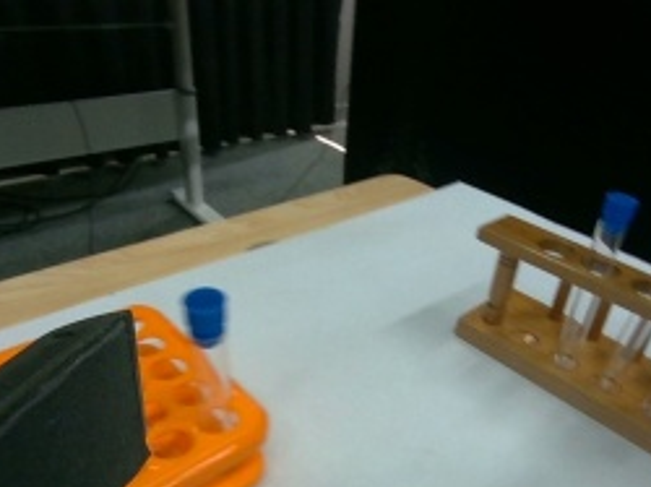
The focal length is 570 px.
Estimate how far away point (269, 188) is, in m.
2.108
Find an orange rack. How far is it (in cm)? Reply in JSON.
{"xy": [199, 475], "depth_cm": 23.7}
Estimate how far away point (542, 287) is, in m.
0.466
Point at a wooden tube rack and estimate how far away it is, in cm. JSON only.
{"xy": [514, 326], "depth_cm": 39.3}
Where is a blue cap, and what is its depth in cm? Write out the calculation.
Position in the image: (201, 298)
Opposite edges: (205, 287), (205, 347)
Apparent size = 347 - 287 = 60 px
True size ~ 2.3 cm
Distance from the camera = focal length * true size / apparent size = 570 * 2.3 / 60 = 21.9 cm
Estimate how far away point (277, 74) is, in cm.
236.4
